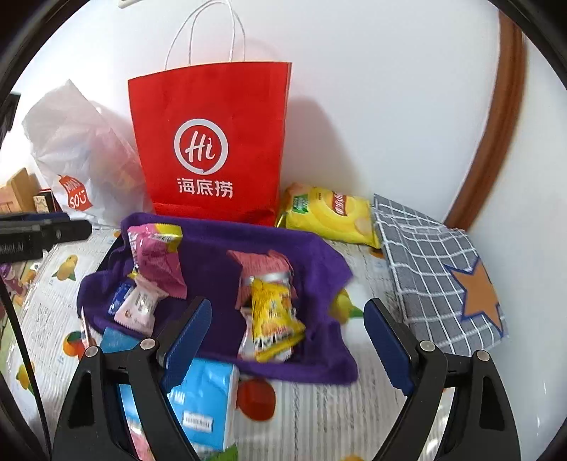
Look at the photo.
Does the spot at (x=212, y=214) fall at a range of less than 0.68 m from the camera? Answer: Yes
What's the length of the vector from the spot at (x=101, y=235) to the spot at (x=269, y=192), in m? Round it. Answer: 0.35 m
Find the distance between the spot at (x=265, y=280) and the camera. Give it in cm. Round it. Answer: 25 cm
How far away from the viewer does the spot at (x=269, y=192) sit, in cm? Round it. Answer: 30 cm
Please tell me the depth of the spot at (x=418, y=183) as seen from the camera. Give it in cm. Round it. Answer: 42 cm
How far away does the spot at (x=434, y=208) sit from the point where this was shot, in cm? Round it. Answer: 46 cm
